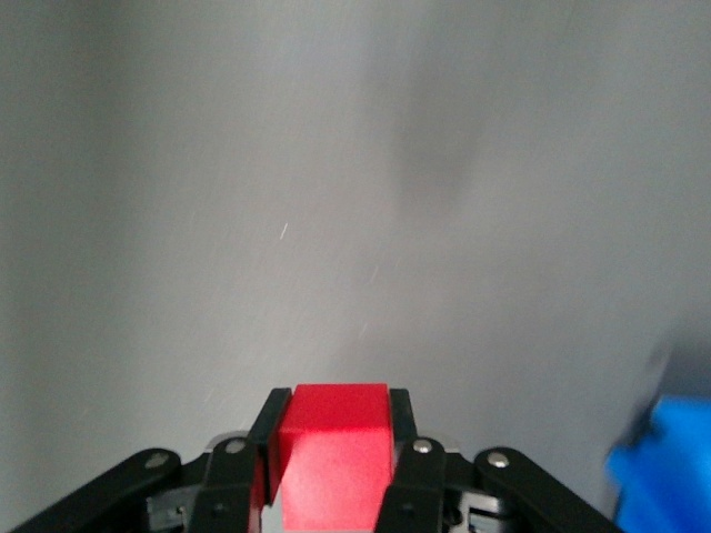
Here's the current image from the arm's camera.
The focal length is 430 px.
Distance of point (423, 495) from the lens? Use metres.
Point (423, 495) sits about 0.090 metres away.

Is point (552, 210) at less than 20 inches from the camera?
yes

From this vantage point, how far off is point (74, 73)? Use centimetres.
The depth is 27.2 centimetres.

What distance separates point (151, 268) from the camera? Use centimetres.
Roughly 30.6 centimetres from the viewpoint.

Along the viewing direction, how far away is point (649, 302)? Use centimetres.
30.3 centimetres.

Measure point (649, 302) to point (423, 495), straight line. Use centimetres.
28.9 centimetres

